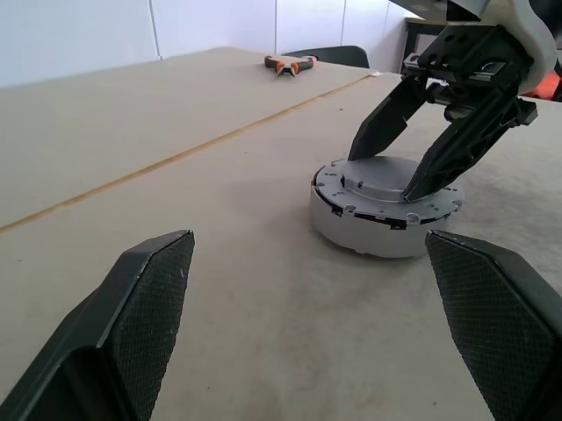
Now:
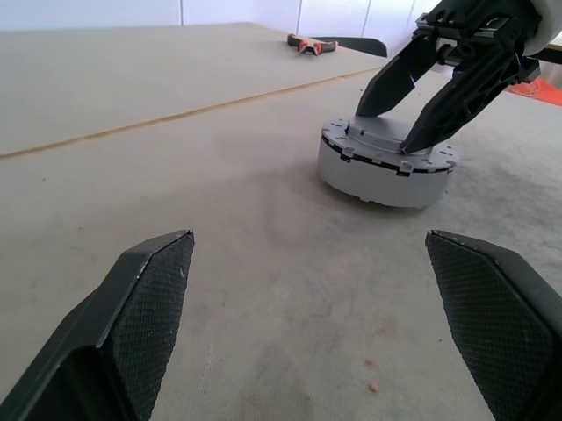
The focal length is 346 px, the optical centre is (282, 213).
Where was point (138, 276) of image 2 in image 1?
on the gripper
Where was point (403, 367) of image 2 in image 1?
out of view
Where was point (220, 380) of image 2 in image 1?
out of view
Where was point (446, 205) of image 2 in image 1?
hidden
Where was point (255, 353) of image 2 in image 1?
out of view
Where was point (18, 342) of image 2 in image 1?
out of view
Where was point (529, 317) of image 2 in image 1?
on the gripper
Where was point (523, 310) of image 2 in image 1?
on the gripper
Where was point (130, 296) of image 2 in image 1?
on the gripper
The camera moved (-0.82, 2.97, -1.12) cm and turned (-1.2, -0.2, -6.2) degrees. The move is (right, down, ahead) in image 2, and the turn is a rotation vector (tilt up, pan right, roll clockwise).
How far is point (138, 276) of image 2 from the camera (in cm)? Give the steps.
In image 1: it moves with the camera, so can't triangulate
Estimated depth: about 6.8 cm
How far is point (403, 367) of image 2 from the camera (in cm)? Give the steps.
In image 1: out of view, so can't triangulate
Estimated depth: about 14.0 cm
